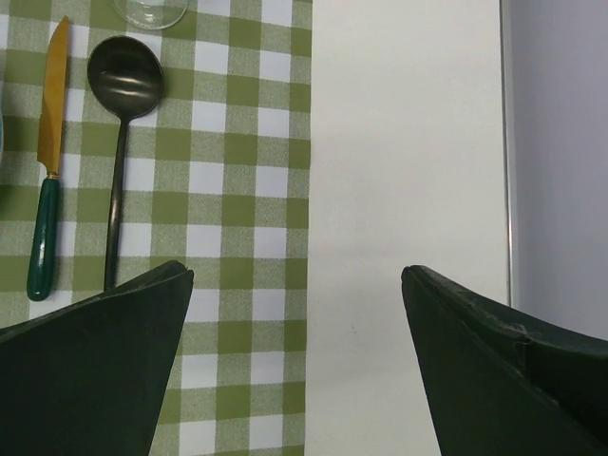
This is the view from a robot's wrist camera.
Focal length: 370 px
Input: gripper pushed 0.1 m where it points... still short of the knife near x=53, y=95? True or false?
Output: True
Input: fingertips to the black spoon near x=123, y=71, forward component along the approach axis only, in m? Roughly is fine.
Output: Roughly 0.16 m ahead of the tips.
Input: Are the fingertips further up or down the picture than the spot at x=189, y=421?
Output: In the picture, the fingertips appear further up.
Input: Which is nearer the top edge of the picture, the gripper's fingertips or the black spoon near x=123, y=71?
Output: The black spoon near x=123, y=71 is nearer the top of the picture than the gripper's fingertips.
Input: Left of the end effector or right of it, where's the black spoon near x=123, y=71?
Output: The answer is left.
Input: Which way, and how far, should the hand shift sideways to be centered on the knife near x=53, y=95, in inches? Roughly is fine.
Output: My estimate is 7 in to the left.
